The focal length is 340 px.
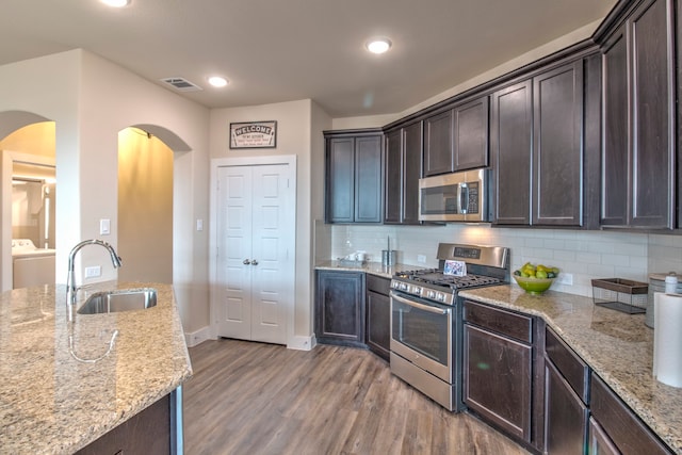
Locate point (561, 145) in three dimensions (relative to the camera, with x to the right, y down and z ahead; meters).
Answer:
(1.38, -0.52, 2.17)

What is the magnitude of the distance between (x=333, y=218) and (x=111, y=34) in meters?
2.61

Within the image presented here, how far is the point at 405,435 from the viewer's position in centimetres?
231

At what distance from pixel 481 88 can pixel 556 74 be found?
0.58m

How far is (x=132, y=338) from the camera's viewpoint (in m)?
1.44

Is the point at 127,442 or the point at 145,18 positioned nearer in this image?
the point at 127,442

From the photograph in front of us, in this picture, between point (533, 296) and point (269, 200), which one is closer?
point (533, 296)

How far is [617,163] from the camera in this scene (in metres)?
1.78

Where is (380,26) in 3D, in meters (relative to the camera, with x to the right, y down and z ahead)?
(0.27, -1.36, 2.34)

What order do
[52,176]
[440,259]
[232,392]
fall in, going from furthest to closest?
[52,176] → [440,259] → [232,392]

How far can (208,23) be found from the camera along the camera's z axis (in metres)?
2.32

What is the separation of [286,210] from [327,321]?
1348 mm

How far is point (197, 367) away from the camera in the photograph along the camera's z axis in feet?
11.0

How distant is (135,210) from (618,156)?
203 inches

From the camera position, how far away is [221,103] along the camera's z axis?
3.96 meters

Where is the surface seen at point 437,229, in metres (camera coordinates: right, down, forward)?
(1.03, 0.02, 3.69)

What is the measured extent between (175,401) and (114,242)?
222 cm

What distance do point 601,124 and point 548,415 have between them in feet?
5.45

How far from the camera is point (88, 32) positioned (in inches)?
95.7

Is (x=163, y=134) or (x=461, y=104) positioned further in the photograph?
(x=163, y=134)

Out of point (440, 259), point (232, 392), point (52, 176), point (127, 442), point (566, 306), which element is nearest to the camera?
point (127, 442)

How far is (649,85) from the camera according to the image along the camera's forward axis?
1.43 metres

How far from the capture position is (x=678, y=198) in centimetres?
128
